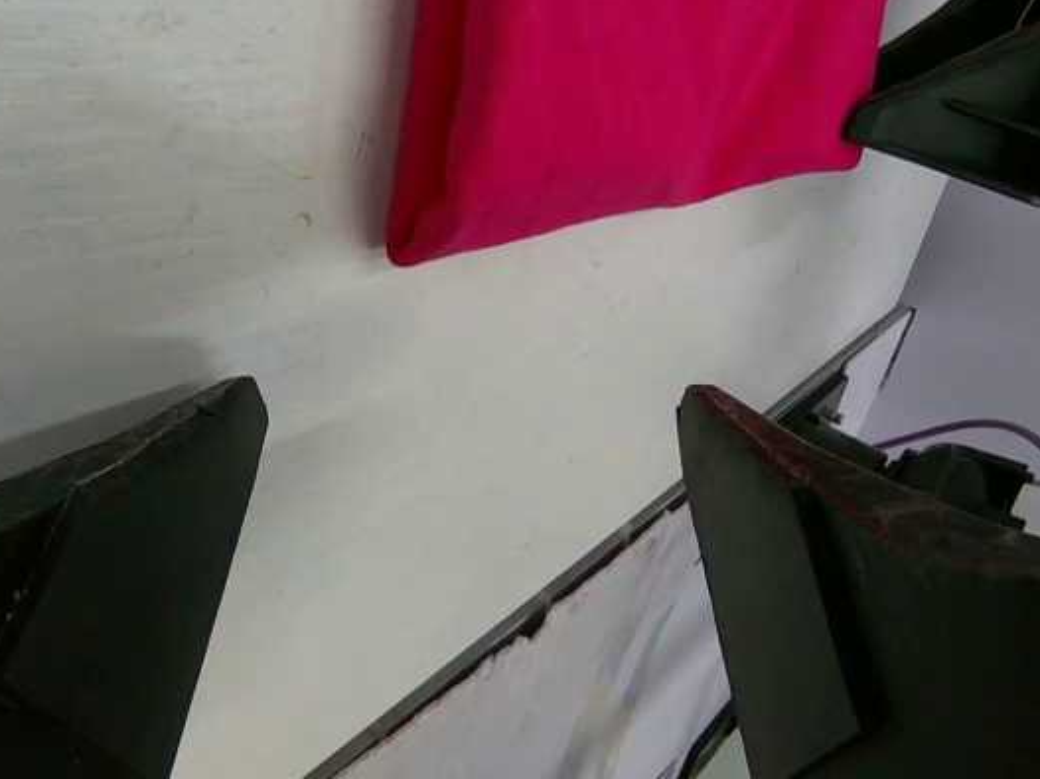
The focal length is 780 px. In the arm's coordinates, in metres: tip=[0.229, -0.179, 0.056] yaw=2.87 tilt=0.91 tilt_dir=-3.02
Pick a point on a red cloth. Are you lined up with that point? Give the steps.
Red cloth: at (652, 8)
Where the gripper would land, going straight down: (329, 324)
Gap right in the image ≈ 0.083 m
Gap up in the image ≈ 0.056 m
Image right, in the arm's axes = (cos(yaw), sin(yaw)) = (cos(2.87), sin(2.87)) = (-0.963, 0.268)
Image up, in the arm's axes = (-sin(yaw), cos(yaw)) = (-0.268, -0.963)
Move = gap right × image right + gap up × image up = 0.083 × (-0.963, 0.268) + 0.056 × (-0.268, -0.963) = (-0.095, -0.032) m
Goal = tip + move = (0.229, -0.179) + (-0.095, -0.032) = (0.134, -0.211) m
Distance to move = √((-0.095)² + (-0.032)²) = 0.100 m
Lined up (within 0.02 m)? 0.100 ≥ 0.02, so no
